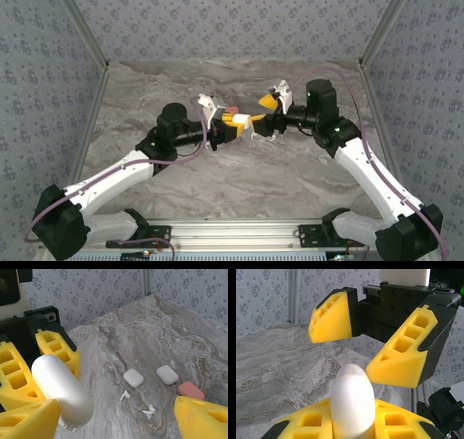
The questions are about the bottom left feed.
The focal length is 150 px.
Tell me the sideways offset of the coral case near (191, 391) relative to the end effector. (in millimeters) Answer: 189 mm right
